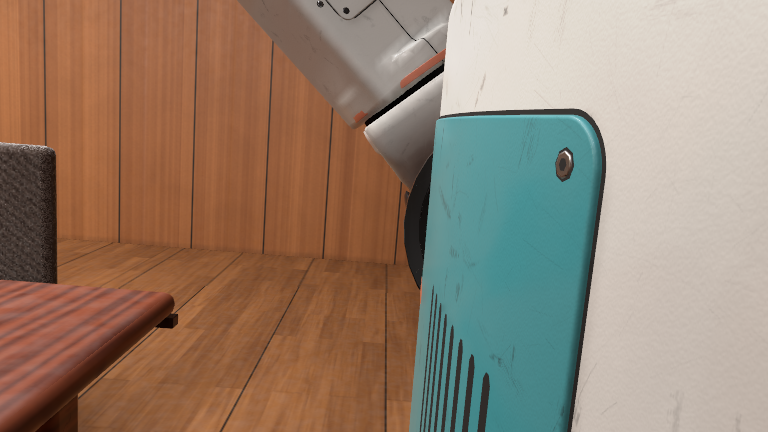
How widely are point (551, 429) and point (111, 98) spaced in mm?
5110

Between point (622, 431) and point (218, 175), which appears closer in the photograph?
point (622, 431)

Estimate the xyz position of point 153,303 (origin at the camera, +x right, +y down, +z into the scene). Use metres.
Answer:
(-0.431, 0.164, 1.073)

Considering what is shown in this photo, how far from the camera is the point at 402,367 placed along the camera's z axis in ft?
9.044

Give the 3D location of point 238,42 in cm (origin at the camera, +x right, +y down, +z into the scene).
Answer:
(-114.6, -136.7, 451.6)

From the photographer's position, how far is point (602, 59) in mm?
75

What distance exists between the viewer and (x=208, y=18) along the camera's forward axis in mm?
4488

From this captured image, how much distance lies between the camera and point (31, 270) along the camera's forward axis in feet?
6.117

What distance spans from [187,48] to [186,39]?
6.9 centimetres

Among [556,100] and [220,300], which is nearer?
[556,100]

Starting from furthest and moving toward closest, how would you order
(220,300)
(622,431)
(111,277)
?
(111,277)
(220,300)
(622,431)

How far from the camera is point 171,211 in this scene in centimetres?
472.9

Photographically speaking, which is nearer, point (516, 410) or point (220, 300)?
point (516, 410)

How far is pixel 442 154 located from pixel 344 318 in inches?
129.34

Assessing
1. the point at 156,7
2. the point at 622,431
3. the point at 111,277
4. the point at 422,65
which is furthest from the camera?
the point at 156,7

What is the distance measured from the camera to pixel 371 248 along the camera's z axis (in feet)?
15.651

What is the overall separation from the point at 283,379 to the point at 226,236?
2.454 m

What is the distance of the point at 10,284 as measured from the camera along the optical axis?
43.67 inches

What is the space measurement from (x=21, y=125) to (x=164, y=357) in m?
3.071

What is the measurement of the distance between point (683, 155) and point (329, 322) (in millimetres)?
3307

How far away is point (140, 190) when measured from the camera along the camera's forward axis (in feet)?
15.429

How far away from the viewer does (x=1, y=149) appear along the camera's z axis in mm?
1806

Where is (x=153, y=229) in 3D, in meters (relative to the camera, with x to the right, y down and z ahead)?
(-1.912, 0.112, 4.753)
